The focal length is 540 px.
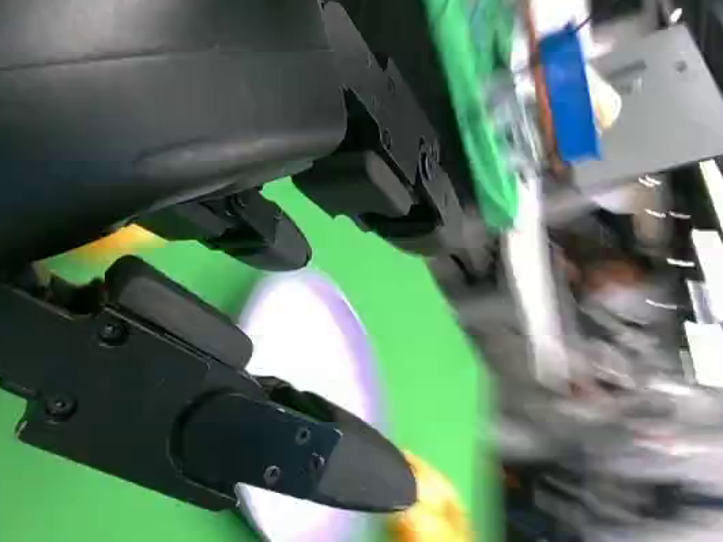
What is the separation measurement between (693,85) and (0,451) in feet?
5.372

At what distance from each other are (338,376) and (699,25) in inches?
220.07

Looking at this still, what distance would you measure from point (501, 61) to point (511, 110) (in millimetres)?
239

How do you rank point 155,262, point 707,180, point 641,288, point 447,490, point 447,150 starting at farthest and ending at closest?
point 707,180
point 641,288
point 447,150
point 447,490
point 155,262

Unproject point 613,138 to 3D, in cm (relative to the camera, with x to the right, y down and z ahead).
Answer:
(64.2, -34.0, 138.1)

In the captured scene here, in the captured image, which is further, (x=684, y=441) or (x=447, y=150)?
(x=684, y=441)

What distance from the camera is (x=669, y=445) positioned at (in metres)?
2.831

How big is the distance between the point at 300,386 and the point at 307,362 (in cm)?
2.1

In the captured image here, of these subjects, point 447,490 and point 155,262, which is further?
point 447,490

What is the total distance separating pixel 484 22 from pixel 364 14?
315 mm

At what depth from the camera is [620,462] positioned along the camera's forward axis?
9.428 ft

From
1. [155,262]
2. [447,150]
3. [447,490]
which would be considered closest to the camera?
[155,262]

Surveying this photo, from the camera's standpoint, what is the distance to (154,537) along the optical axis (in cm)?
25.2

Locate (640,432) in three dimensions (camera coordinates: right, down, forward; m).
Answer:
(1.495, 0.869, 2.832)

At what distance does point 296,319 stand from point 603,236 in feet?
10.331

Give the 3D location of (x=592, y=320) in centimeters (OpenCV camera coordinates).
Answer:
(120.5, 26.1, 278.9)

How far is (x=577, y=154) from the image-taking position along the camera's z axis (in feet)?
3.502

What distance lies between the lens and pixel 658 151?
1313 mm

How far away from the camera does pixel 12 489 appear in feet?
0.654

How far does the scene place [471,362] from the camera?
2.899ft

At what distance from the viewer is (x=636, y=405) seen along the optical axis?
2.819 m

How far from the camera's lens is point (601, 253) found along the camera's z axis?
2.989 m

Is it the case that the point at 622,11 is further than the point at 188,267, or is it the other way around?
the point at 622,11
